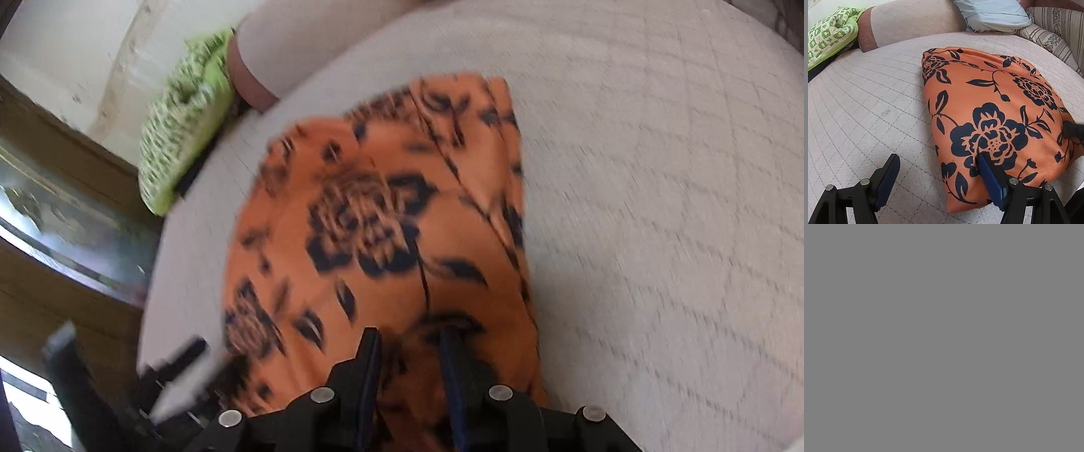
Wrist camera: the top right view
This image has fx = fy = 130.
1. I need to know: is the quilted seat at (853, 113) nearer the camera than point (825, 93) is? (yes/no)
Yes.
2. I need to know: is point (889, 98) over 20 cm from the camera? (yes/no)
Yes.
